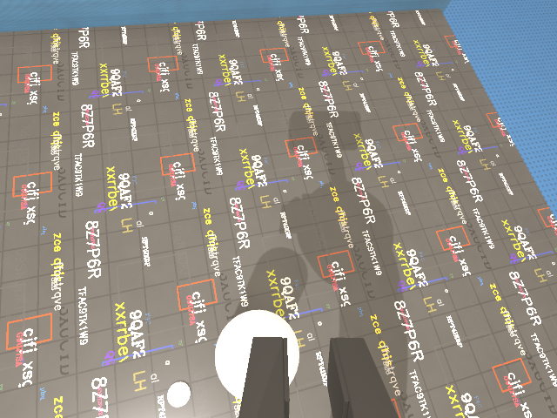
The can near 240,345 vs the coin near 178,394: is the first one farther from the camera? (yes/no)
no
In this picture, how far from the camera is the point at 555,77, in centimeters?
roughly 181.9 cm
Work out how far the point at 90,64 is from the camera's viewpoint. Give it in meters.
roughly 0.420 m
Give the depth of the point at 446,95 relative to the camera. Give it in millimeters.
roughly 482 mm
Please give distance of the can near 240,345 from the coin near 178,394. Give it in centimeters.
roughly 14.9 cm
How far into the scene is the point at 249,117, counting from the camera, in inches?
roughly 16.6 in
